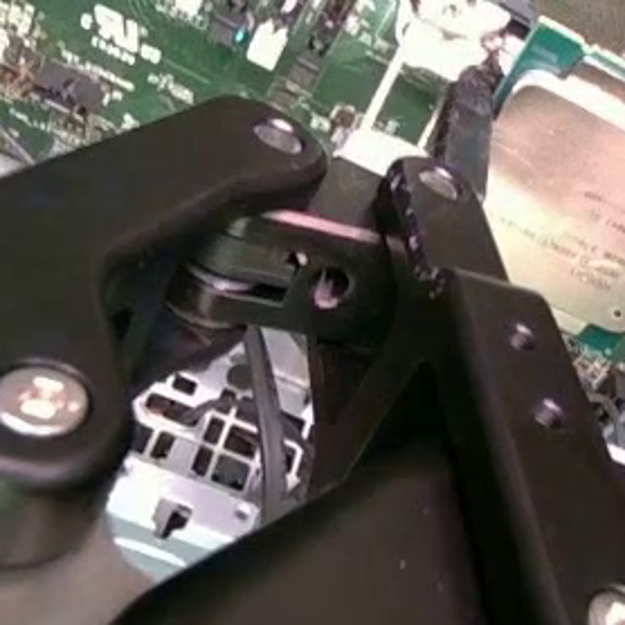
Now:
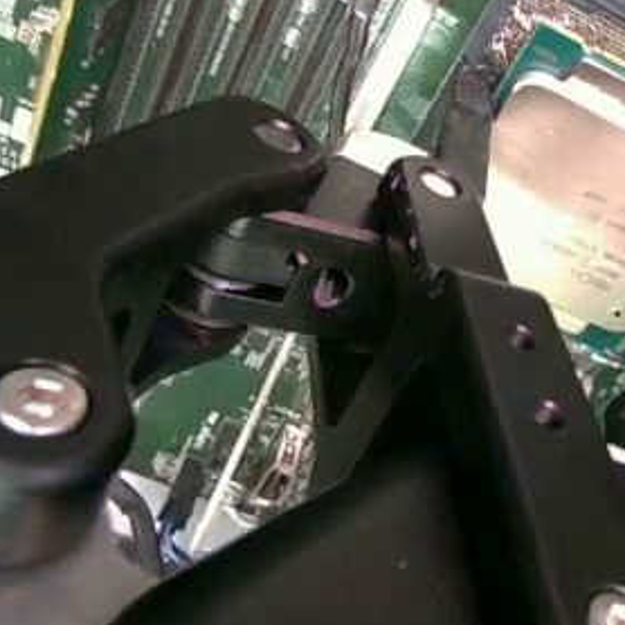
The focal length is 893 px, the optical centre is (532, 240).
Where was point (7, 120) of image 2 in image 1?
out of view
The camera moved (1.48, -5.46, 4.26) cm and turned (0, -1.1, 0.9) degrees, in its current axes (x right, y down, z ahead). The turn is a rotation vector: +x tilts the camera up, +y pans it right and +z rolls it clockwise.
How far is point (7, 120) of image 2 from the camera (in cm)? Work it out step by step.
Same point in image 1: out of view, so can't triangulate
Depth ≈ 16.5 cm
